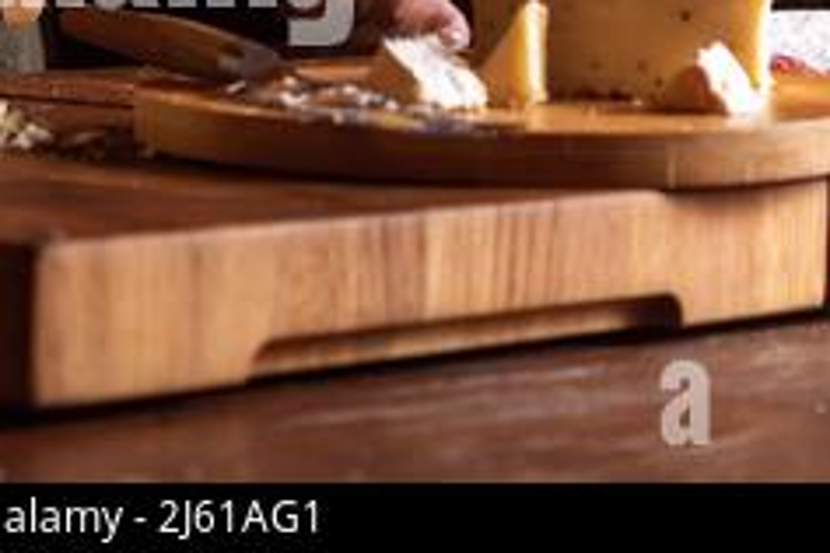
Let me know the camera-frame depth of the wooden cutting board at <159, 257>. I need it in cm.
Around 134.3 centimeters
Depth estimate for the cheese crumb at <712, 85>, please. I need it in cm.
Around 155.9 centimeters
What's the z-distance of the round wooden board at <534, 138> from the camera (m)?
Around 1.487 meters
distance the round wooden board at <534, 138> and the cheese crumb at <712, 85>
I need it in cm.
Around 10.4 centimeters
